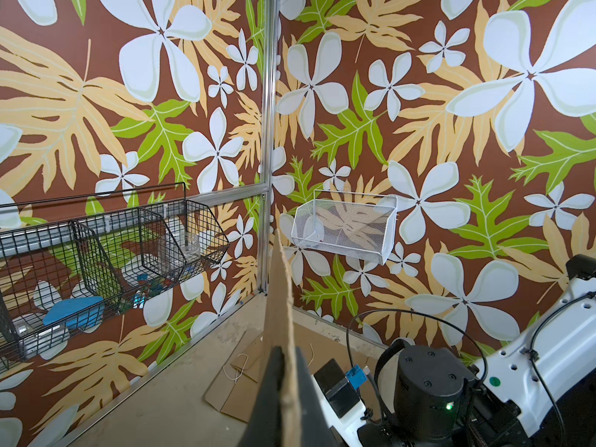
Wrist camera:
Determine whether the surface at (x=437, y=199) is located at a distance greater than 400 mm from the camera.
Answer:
Yes.
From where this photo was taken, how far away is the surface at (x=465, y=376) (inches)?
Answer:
About 9.7 in.
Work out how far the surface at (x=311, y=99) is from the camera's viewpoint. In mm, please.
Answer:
About 775 mm.
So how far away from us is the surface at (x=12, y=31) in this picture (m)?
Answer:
About 0.325 m.
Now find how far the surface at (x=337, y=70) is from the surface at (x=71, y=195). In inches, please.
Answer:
About 27.2 in.
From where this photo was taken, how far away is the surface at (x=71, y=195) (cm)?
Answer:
About 41.7 cm.
